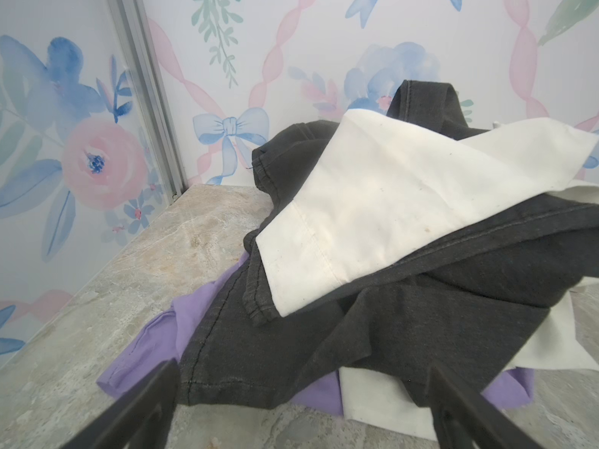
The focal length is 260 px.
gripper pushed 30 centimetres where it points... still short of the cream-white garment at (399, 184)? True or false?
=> False.
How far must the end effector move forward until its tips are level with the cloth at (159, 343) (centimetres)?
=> About 10.0 centimetres, forward only.
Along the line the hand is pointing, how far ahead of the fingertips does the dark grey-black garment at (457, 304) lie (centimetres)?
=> 7.0 centimetres.
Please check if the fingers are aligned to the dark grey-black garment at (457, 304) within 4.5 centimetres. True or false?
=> False.
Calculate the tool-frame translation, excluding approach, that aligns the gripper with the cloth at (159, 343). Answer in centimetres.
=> Aligning the claw with the cloth at (159, 343) in the gripper frame takes 12.5 centimetres to the left and 10.1 centimetres down.
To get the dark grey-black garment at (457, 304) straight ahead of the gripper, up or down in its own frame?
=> Move down.
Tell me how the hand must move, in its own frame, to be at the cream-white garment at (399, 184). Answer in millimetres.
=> It's 78 millimetres to the right, 27 millimetres up and 128 millimetres forward.
